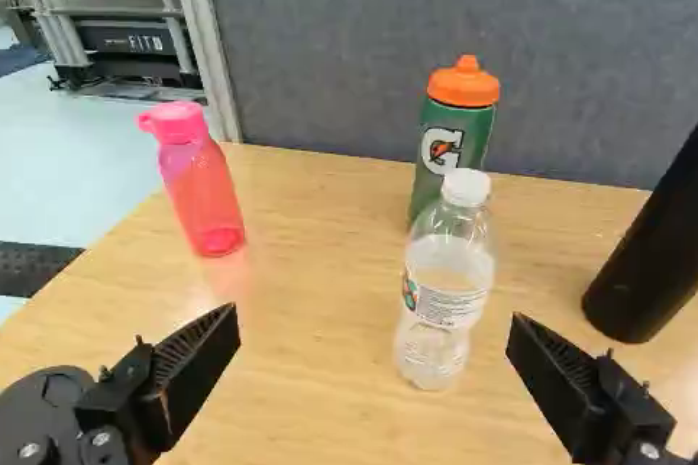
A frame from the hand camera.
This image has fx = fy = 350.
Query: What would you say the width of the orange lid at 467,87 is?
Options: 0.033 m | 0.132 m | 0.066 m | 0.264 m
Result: 0.066 m
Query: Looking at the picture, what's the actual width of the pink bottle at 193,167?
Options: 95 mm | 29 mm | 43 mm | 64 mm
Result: 64 mm
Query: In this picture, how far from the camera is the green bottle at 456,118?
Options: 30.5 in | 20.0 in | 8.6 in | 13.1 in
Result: 13.1 in
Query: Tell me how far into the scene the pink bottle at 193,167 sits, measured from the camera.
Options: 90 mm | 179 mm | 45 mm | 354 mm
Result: 354 mm
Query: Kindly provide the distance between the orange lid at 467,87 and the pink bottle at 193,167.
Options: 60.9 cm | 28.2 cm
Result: 28.2 cm
